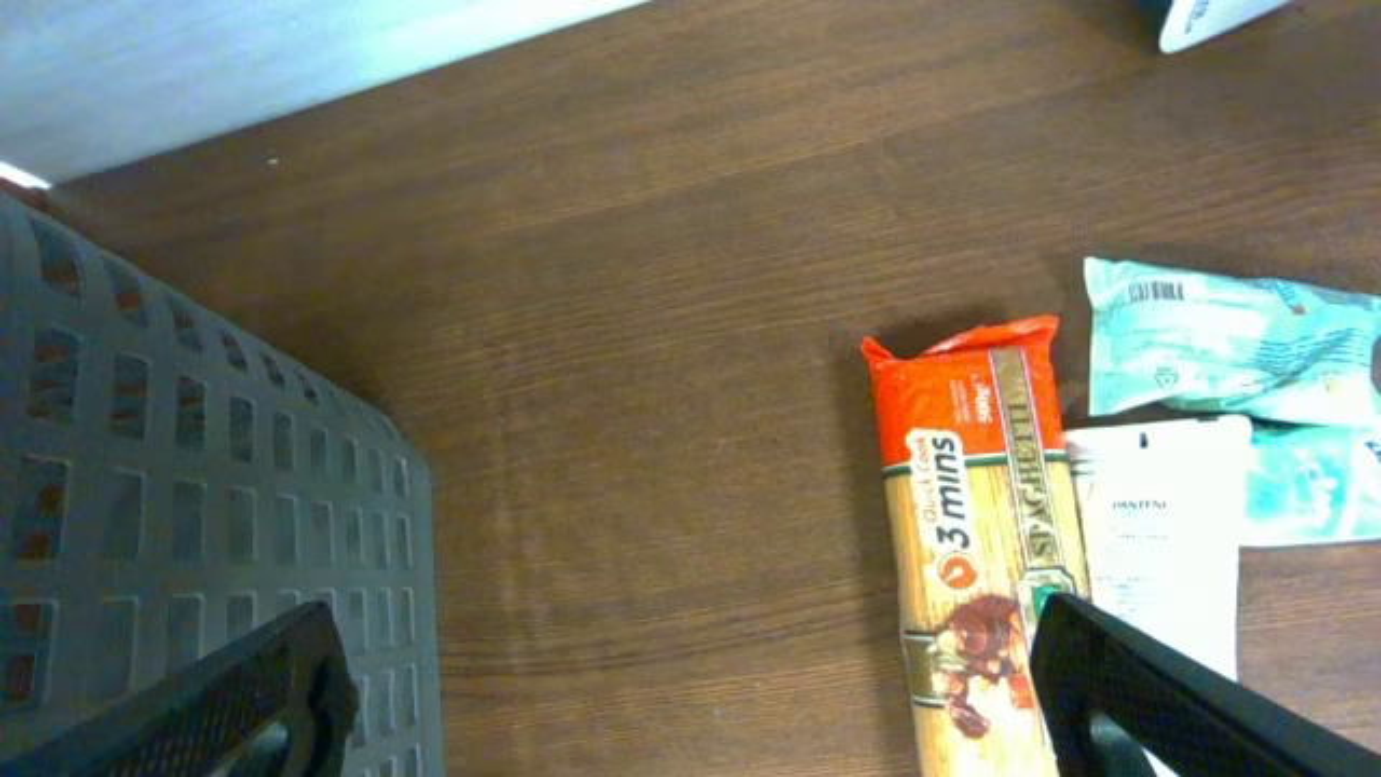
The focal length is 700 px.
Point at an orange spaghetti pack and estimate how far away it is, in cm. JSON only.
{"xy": [976, 542], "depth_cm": 31.5}
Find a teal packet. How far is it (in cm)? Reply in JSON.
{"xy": [1231, 342], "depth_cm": 31.8}
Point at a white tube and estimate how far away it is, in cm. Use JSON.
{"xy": [1166, 542], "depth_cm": 29.4}
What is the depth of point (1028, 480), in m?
0.32
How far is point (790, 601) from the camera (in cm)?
35.9
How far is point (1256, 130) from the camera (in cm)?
37.1
